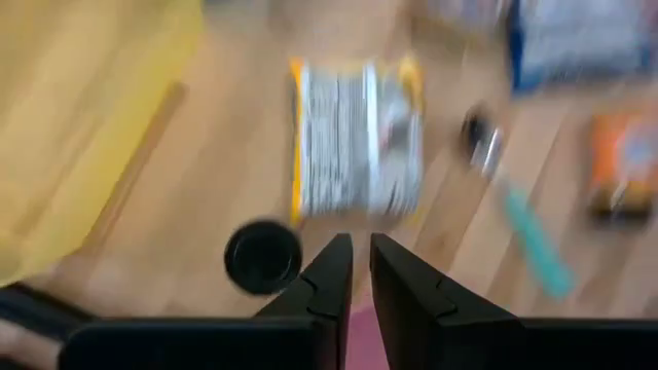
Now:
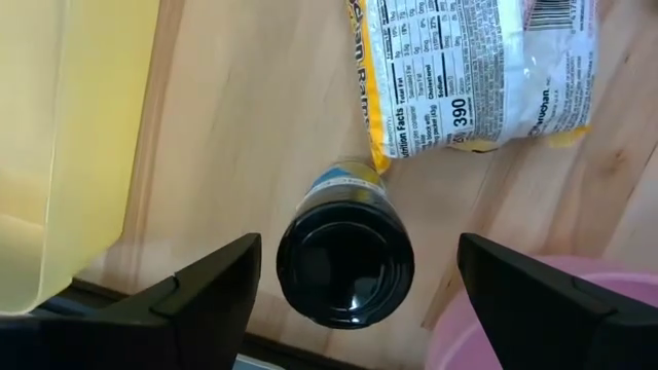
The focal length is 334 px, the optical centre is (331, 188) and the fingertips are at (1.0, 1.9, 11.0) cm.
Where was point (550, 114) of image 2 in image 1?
[397, 201]
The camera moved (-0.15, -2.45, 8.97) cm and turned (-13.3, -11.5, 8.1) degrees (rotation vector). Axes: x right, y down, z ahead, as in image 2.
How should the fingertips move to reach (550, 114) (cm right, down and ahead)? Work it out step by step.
Match in image 1: (397, 201)
Lens distortion: small
With the camera's turn undone = (397, 201) rotated by (13.3, 11.5, -8.1) degrees = (469, 105)
Disparity in x = 469 - 550 = -81 px
Pixels from centre = 469 - 331 = 138 px
Depth = (focal length × move right - pixels from centre × move ahead) / disparity = (334 × (-0.15) - 138 × 8.97) / (-81) = (-50.1 - 1237.86) / (-81) = -1287.96 / (-81) = 15.9 cm
Right of the camera = (x - centre x) × depth / focal length = (550 - 331) × 15.9 / 334 = 10.4 cm
Down from the camera = (y - centre y) × depth / focal length = (114 - 188) × 15.9 / 334 = -3.5 cm
From the fingertips = (right, down, depth) - fingertips = (10.4, -3.5, 15.9) - (1.0, 1.9, 11.0) = (9.4, -5.4, 4.9) cm
Between the fingers? no
